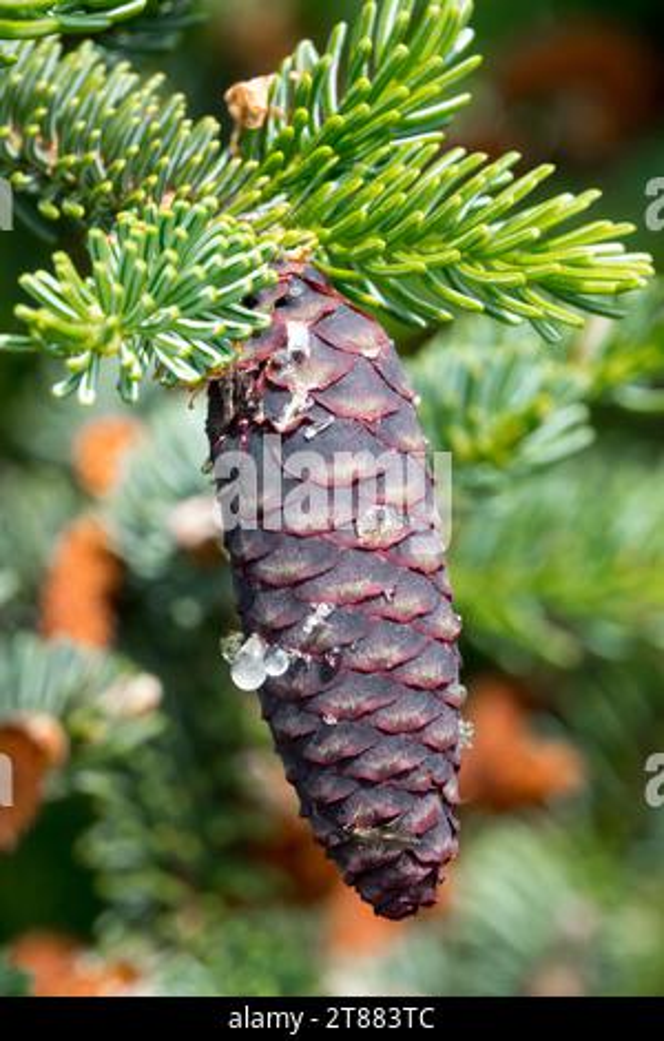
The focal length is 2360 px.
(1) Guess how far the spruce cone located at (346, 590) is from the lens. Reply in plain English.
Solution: I'd estimate 301 mm.
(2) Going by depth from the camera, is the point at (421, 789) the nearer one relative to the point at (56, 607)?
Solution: yep
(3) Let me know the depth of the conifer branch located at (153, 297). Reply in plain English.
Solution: Somewhere near 291 mm.
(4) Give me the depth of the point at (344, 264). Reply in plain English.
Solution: It's roughly 316 mm from the lens.
